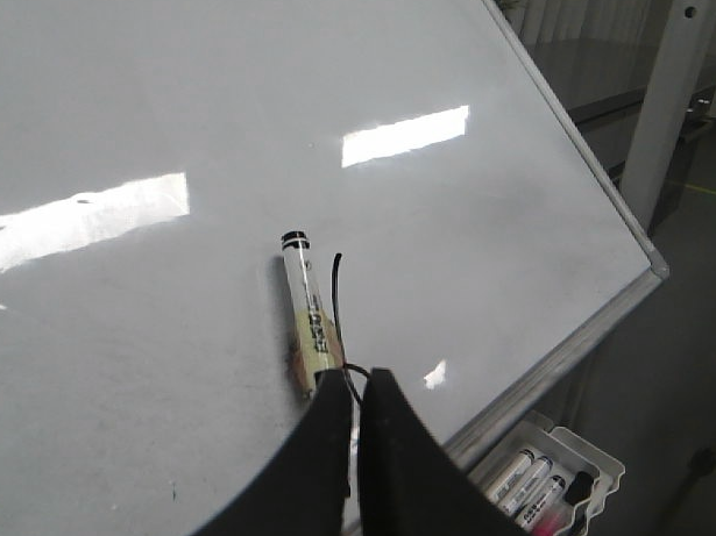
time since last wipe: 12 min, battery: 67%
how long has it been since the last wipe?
12 min

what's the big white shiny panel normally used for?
it's used for writing and drawing things that can be wiped off later.

Hey, which is nearer the camera, pixel (x=419, y=514) or the marker seen at (x=307, y=312)?
pixel (x=419, y=514)

Is pixel (x=224, y=158) nearer to the point the photo was taken from than pixel (x=2, y=341)?
no

Between pixel (x=2, y=341) and the marker seen at (x=307, y=312), how far is it?
13.5 cm

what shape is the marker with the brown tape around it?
a long, thin cylinder

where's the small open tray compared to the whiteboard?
the tray is just below the bottom edge of the whiteboard.

Determine the distance from pixel (x=80, y=140) to pixel (x=203, y=345).
11.9 cm

